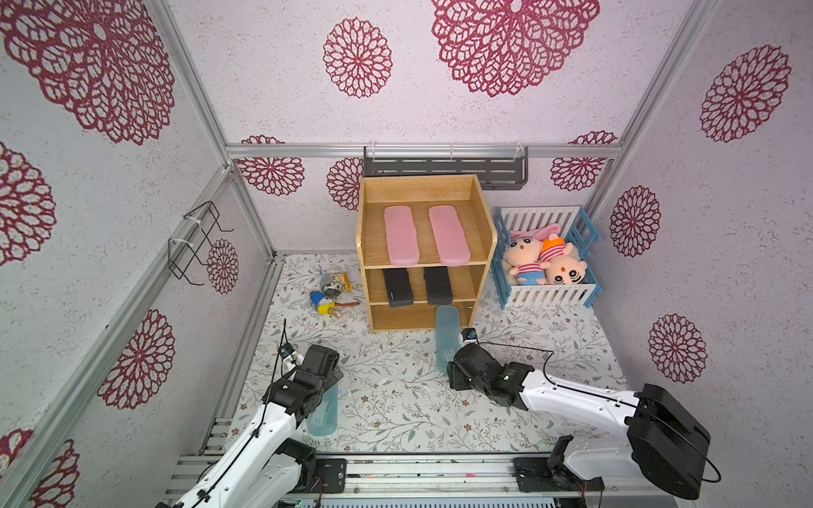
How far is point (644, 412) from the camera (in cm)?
46.8
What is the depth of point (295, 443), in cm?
69.0
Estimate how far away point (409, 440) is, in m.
0.809
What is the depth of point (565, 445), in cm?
66.6
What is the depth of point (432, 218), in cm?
85.6
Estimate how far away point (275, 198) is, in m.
1.091
